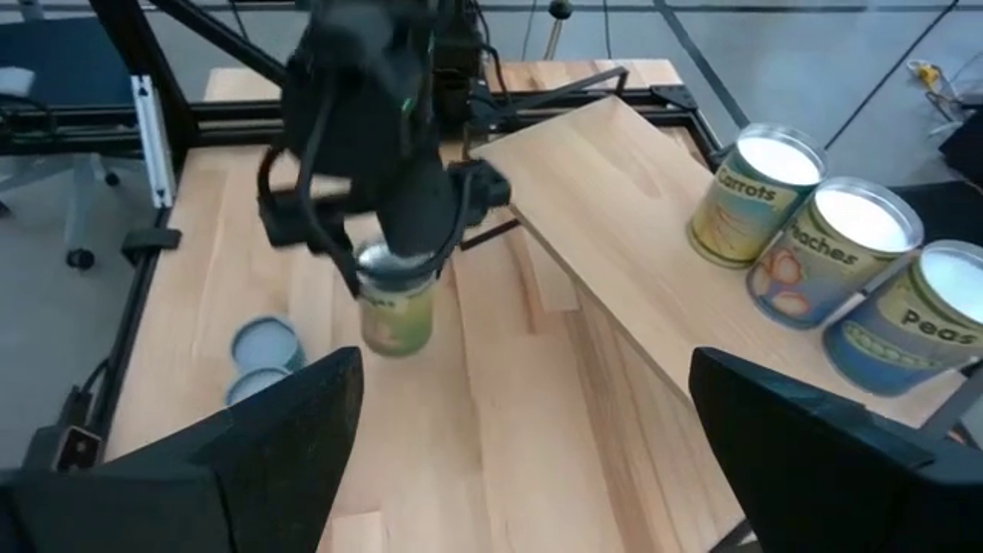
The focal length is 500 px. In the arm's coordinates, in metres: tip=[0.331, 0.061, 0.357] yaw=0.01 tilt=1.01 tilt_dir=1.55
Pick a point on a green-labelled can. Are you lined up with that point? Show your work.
Green-labelled can: pixel (397, 309)
Going straight down, the gripper lands: below the image
Error right in the image: about -0.073 m
Error up in the image: about 0.178 m
Image right, in the arm's axes = (cos(yaw), sin(yaw)) = (cos(0.01), sin(0.01)) = (1.000, 0.010)
Image up, in the arm's axes = (-sin(yaw), cos(yaw)) = (-0.010, 1.000)
Move = error right * image right + error up * image up = -0.073 * (1.000, 0.010) + 0.178 * (-0.010, 1.000) = (-0.075, 0.177) m
New position = tip + move = (0.331, 0.061) + (-0.075, 0.177) = (0.256, 0.238) m
Distance to move = sqrt((-0.075)^2 + 0.177^2) = 0.192 m
Lined up (within 0.02 m)? 0.192 >= 0.02, so no
